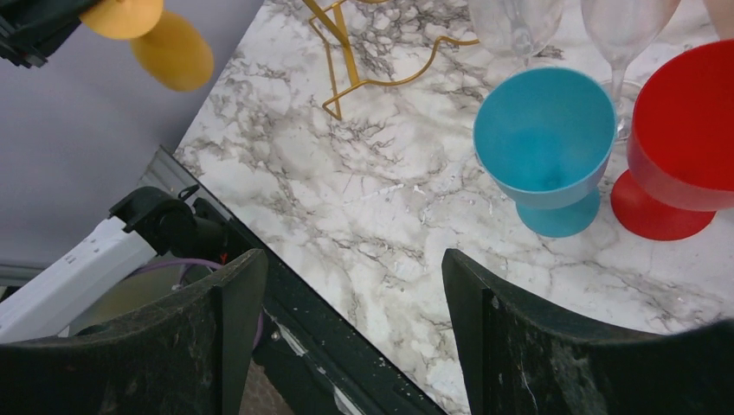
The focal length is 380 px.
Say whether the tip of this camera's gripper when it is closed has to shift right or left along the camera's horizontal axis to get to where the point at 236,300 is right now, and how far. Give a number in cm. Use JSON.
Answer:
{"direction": "left", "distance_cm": 3.5}

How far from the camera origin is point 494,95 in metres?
0.252

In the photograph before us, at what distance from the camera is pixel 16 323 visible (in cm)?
39.1

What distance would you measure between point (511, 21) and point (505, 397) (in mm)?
271

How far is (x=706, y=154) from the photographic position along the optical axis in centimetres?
19.1

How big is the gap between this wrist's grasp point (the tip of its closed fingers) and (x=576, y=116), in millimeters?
201

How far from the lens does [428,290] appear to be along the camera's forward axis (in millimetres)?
408

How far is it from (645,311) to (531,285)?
0.091 m

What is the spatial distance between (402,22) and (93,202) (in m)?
0.642

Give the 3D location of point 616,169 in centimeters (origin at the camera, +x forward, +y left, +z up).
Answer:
(34.9, -23.2, 3.7)

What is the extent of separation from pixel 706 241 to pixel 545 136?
162 mm

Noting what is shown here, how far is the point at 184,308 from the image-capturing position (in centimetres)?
8.7

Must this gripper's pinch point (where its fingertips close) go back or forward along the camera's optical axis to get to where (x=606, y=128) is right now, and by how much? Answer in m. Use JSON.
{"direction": "forward", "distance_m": 0.076}

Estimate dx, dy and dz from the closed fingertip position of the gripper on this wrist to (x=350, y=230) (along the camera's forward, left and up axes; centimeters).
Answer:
(32.7, 1.9, -0.7)

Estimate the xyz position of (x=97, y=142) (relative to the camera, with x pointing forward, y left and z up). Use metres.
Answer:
(0.655, 0.479, 0.119)

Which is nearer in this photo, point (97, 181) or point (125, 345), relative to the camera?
point (125, 345)

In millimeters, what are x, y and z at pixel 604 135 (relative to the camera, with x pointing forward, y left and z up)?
(228, -144, 46)

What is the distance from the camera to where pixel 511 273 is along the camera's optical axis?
372mm

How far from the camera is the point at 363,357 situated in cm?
42.4

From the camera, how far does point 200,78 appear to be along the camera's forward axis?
448mm

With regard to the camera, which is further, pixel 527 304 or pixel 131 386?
pixel 527 304

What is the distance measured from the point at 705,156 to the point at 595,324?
0.589 feet

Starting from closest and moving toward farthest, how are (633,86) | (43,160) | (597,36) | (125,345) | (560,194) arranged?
(125,345)
(560,194)
(597,36)
(633,86)
(43,160)

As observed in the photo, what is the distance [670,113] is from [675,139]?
1.5cm

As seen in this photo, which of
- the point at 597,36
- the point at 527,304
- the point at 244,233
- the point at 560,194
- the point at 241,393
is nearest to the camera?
the point at 527,304

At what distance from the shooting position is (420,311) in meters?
0.406

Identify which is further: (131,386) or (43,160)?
(43,160)
